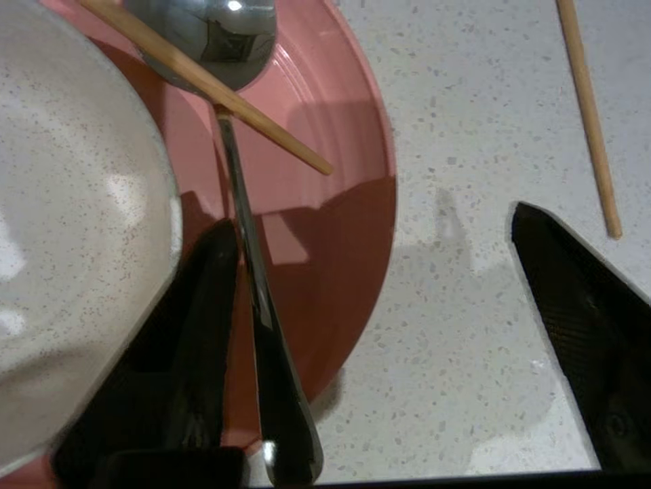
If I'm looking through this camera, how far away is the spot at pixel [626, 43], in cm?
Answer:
About 26.4 centimetres
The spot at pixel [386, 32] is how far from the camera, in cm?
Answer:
About 20.4 centimetres
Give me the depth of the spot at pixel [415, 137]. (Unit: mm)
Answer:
About 207 millimetres
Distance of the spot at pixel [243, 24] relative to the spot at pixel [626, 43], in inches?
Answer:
About 9.7 inches
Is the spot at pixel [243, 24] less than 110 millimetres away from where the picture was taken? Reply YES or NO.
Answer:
NO
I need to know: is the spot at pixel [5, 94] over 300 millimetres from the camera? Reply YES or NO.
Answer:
NO
